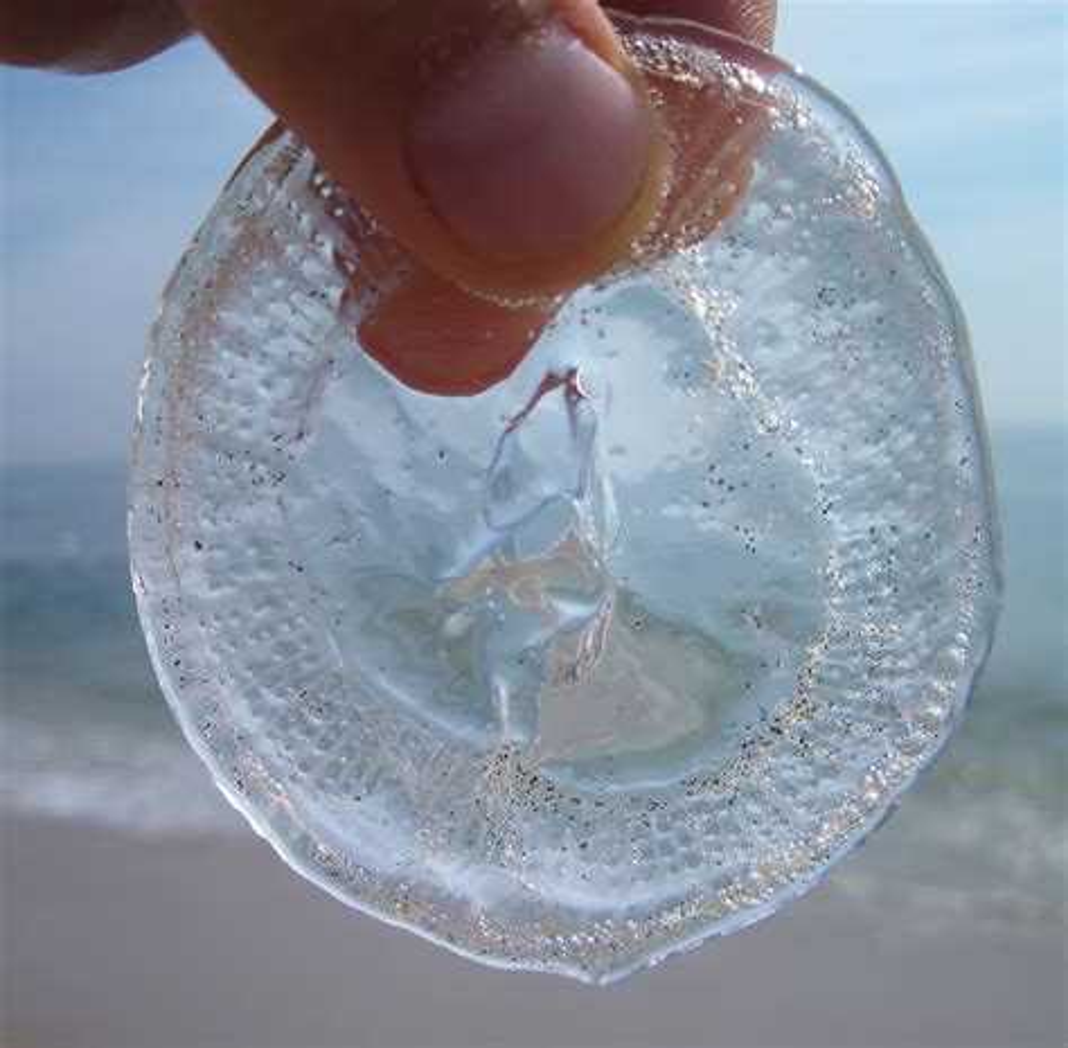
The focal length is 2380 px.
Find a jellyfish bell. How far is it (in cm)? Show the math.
Pixel: (571, 535)
Edge pixels: (185, 731), (963, 339)
Apparent size = sqrt((963 - 185)^2 + (731 - 339)^2) = 871 px
Actual size: about 5.6 cm
Depth = focal length * actual size / apparent size = 2380 * 5.6 / 871 = 15.3 cm
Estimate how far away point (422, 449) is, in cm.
15.1
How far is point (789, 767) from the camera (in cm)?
15.6
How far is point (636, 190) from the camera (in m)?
0.137
